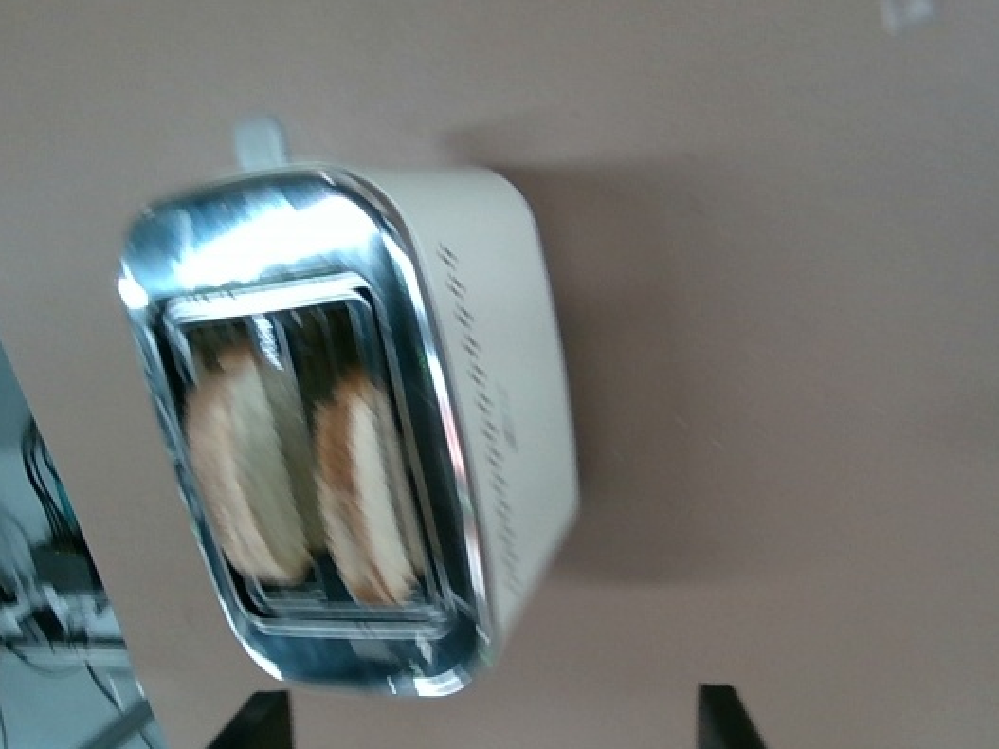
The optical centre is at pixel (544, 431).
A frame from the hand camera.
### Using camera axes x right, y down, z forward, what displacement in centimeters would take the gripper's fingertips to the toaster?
(-4.8, -12.1, 12.4)

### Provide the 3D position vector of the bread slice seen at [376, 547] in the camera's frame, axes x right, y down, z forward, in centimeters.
(-7.1, 4.9, 31.0)

